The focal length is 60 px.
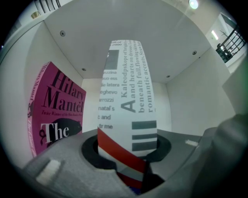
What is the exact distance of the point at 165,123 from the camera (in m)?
0.201

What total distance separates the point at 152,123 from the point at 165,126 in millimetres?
219

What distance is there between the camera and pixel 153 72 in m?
0.184

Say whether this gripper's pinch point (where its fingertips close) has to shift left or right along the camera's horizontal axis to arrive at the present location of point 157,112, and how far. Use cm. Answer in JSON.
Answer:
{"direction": "right", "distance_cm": 12.1}

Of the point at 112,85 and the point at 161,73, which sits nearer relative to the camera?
the point at 112,85

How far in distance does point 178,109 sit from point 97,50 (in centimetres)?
31.7

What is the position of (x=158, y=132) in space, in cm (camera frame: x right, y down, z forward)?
(4.9, 5.1, 7.1)

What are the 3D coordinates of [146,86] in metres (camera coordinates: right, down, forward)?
(0.026, -0.014, 0.066)

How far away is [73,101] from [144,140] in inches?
7.28

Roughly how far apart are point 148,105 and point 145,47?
0.425ft

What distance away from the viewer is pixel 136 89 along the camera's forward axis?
66 millimetres

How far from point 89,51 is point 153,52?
0.154 metres

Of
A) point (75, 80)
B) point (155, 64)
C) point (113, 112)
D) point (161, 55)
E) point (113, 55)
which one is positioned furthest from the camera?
point (75, 80)

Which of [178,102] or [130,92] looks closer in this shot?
[130,92]

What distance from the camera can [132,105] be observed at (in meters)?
0.063

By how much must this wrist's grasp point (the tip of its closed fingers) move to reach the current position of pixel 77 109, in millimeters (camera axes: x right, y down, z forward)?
(-153, -18, 41)

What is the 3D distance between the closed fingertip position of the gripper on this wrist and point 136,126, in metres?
0.057

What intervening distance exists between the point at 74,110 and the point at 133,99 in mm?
172

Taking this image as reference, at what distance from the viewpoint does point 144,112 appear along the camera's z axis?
6.0 cm

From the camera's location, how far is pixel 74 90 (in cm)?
13.4

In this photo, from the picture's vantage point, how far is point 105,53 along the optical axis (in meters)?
0.118

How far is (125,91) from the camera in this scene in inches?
2.61

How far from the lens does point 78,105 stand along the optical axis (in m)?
0.157

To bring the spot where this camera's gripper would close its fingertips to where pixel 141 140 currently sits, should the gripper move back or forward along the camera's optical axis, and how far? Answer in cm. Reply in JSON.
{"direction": "back", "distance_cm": 5.6}

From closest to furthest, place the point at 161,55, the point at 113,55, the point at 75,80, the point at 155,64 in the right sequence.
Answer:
the point at 113,55
the point at 161,55
the point at 155,64
the point at 75,80

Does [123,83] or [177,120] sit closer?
[123,83]

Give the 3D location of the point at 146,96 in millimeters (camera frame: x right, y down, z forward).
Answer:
(24, -2, 63)
